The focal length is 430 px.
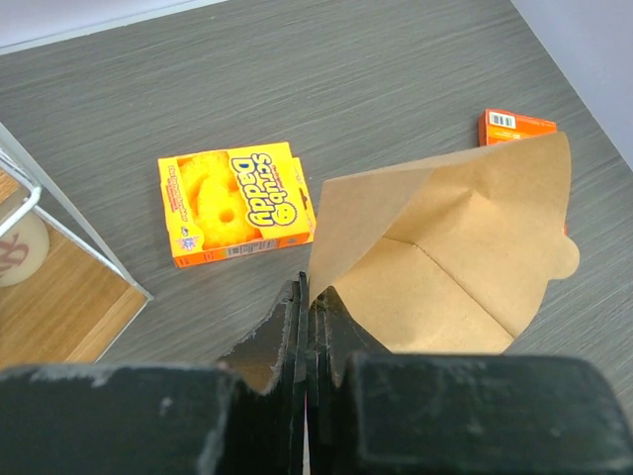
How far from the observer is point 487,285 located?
0.163 m

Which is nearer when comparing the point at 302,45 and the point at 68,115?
the point at 68,115

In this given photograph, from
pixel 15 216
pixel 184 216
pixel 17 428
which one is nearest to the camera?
pixel 17 428

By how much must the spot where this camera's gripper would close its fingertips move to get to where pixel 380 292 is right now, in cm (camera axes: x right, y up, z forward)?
(2.6, -0.2, 0.8)

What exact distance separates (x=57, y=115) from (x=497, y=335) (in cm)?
49.0

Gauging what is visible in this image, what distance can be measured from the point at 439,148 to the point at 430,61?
13.4 cm

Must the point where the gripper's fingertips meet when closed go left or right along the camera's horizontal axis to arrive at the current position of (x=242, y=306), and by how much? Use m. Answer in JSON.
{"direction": "left", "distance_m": 0.072}

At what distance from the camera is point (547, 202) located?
0.166 metres

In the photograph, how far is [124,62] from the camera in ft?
1.618

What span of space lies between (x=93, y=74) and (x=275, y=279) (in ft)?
1.024

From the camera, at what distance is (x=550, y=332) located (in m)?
0.486

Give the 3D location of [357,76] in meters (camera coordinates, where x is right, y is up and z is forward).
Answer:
(0.053, 0.206, 0.548)

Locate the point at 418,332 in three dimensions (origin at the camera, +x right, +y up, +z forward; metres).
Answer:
(0.037, -0.035, 0.156)

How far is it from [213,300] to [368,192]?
33.6 centimetres

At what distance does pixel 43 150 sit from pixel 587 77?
710mm

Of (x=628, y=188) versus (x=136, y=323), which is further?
(x=628, y=188)

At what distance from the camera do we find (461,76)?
58.0 cm

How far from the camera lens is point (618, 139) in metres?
0.594

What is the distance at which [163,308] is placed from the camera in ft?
1.371

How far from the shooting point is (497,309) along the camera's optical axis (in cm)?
16.1

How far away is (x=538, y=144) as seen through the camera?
0.508ft

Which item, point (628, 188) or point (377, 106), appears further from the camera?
point (628, 188)

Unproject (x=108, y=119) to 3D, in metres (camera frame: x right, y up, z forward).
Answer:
(-0.229, 0.130, 0.469)

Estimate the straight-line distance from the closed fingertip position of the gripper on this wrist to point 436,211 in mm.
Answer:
58

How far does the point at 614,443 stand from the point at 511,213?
0.151 metres

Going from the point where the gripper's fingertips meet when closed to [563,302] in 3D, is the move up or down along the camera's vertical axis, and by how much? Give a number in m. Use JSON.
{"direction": "down", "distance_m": 0.058}

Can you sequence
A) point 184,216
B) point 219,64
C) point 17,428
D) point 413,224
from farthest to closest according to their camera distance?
point 219,64, point 184,216, point 413,224, point 17,428
